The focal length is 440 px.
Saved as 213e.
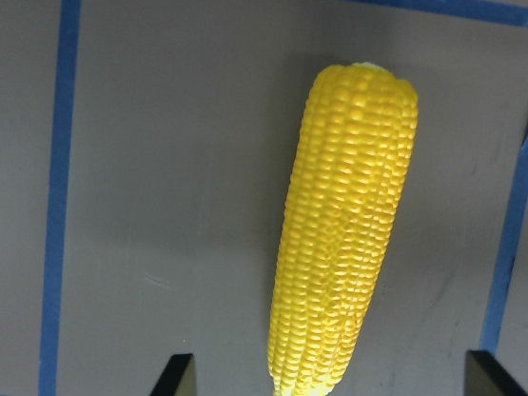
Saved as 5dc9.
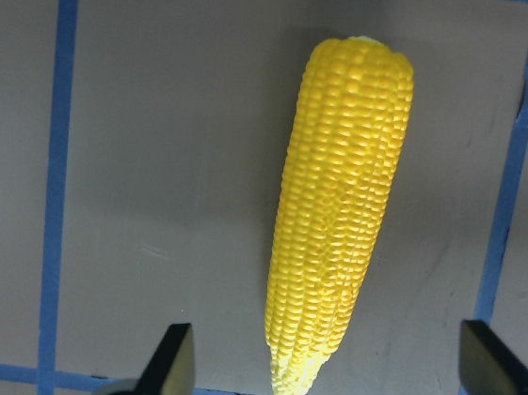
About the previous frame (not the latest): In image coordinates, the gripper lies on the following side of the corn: left.
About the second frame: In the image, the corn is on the right.
